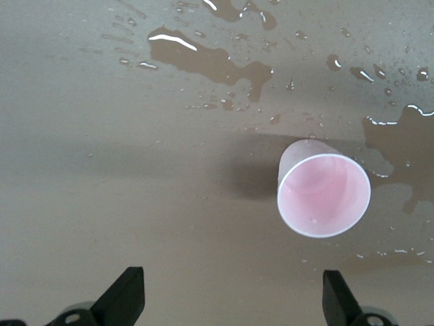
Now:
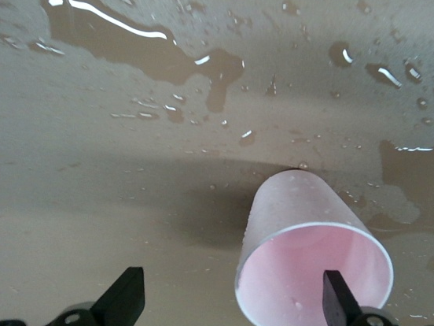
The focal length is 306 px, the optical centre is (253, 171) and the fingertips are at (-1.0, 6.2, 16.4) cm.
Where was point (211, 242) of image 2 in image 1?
[249, 196]
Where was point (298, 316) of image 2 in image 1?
[314, 226]
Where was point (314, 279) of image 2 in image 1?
[324, 208]
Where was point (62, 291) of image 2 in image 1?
[140, 240]
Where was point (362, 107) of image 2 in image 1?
[349, 95]
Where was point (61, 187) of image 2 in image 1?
[148, 158]
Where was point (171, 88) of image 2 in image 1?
[226, 88]
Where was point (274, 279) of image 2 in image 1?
[297, 208]
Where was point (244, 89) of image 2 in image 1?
[273, 86]
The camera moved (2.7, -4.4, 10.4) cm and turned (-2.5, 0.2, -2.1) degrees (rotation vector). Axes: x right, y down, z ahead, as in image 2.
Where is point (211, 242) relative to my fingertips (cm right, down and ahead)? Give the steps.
In image 1: (249, 196)
Lens distortion: small
Corrected for the turn = (249, 196) rotated by (2.5, -0.2, 2.1) degrees = (247, 182)
Parallax in y = 182 - 242 = -60 px
Pixels from centre = 182 - 171 = 11 px
Depth = (focal length × move down - pixels from centre × move ahead) / parallax = (306 × (-4.4) - 11 × 10.4) / (-60) = (-1346.4 - 114.4) / (-60) = -1460.8 / (-60) = 24.3 cm
Right of the camera = (x - centre x) × depth / focal length = (211 - 253) × 24.3 / 306 = -3.3 cm
Down from the camera = (y - centre y) × depth / focal length = (242 - 171) × 24.3 / 306 = 5.6 cm
Offset = (right, down, depth) - fingertips = (-3.3, 5.6, 24.3) - (-1.0, 6.2, 16.4) = (-2.3, -0.6, 7.9) cm
Is that point where the fingertips would close? no
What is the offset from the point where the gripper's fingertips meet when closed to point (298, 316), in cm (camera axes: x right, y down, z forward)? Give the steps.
In image 1: (314, 226)
Lens distortion: small
Corrected for the turn = (314, 226) rotated by (2.5, -0.2, 2.1) degrees = (311, 214)
Parallax in y = 214 - 316 = -102 px
Pixels from centre = 214 - 171 = 43 px
Depth = (focal length × move down - pixels from centre × move ahead) / parallax = (306 × (-4.4) - 43 × 10.4) / (-102) = (-1346.4 - 447.2) / (-102) = -1793.6 / (-102) = 17.6 cm
Right of the camera = (x - centre x) × depth / focal length = (298 - 253) × 17.6 / 306 = 2.6 cm
Down from the camera = (y - centre y) × depth / focal length = (316 - 171) × 17.6 / 306 = 8.3 cm
Offset = (right, down, depth) - fingertips = (2.6, 8.3, 17.6) - (-1.0, 6.2, 16.4) = (3.6, 2.1, 1.2) cm
Is that point where the fingertips would close? no
